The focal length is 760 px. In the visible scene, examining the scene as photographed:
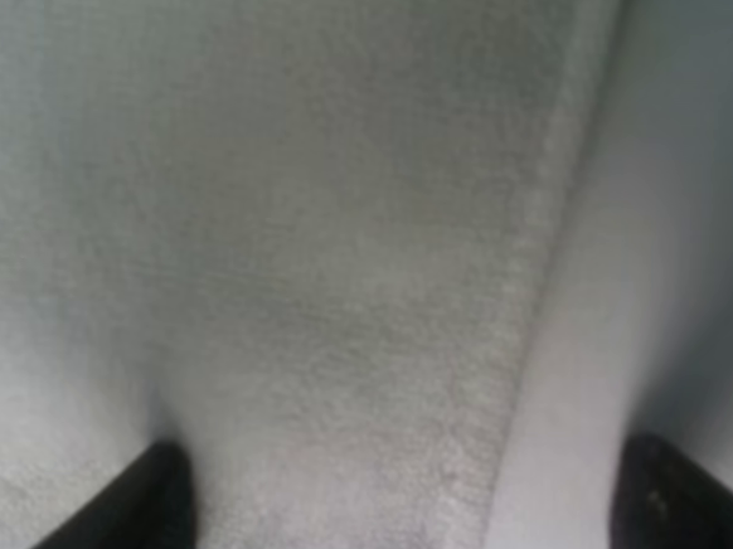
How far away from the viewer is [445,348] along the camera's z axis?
11.4 cm

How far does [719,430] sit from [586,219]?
0.128ft

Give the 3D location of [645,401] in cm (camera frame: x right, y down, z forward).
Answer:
(4.2, 1.9, 11.4)

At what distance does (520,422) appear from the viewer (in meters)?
0.117

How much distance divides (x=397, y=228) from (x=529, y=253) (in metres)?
0.019

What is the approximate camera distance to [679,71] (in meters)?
0.100

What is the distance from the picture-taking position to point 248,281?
0.113 m

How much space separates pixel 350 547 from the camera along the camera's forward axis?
0.127 metres

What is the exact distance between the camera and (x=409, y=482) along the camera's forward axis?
4.81 inches

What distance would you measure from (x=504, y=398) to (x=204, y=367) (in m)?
0.046

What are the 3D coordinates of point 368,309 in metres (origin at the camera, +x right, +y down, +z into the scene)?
(0.000, 0.005, 0.113)

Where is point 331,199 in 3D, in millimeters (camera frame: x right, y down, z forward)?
(-5, -11, 109)

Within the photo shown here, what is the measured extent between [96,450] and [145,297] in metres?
0.029

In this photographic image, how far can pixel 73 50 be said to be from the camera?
10.6 cm

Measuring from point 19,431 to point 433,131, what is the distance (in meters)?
0.082

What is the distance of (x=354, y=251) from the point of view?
0.364 feet

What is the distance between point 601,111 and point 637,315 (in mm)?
30

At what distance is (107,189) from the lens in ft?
0.364
